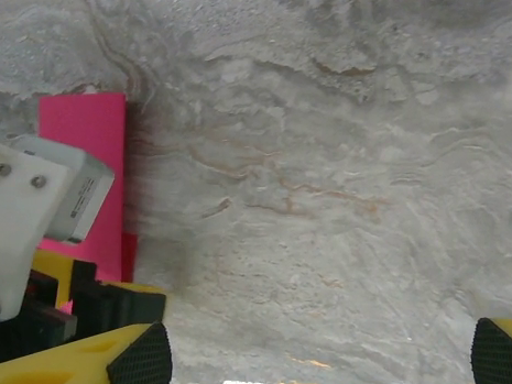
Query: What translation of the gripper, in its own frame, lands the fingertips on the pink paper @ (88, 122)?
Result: left 16.7 centimeters, down 2.4 centimeters and forward 23.2 centimeters
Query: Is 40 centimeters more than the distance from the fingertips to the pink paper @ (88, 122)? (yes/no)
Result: yes
